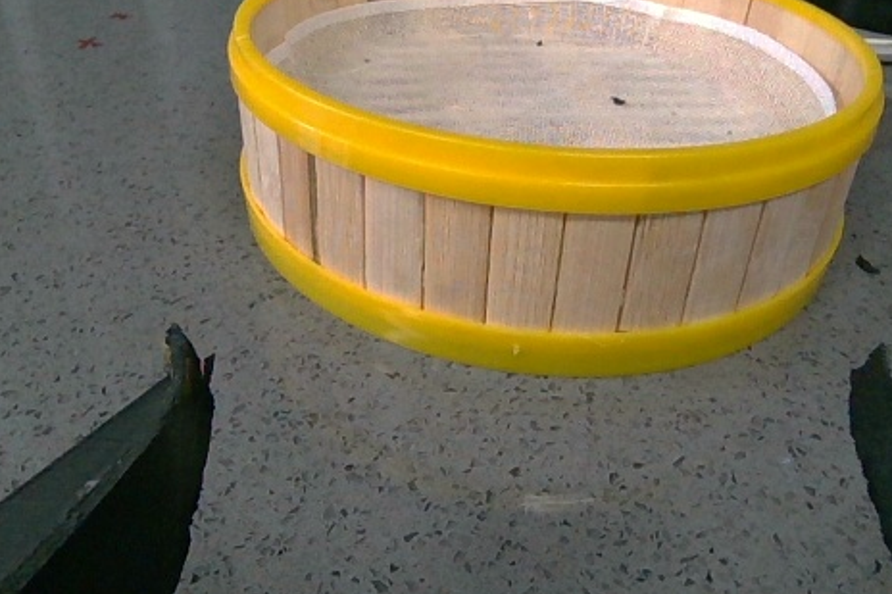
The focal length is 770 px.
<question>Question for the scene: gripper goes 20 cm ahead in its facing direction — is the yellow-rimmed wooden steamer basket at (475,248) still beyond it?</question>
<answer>No.</answer>
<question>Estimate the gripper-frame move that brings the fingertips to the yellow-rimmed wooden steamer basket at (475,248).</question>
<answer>0.3 cm left, 3.1 cm down, 8.8 cm forward.</answer>
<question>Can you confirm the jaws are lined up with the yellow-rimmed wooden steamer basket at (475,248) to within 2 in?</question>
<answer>Yes.</answer>
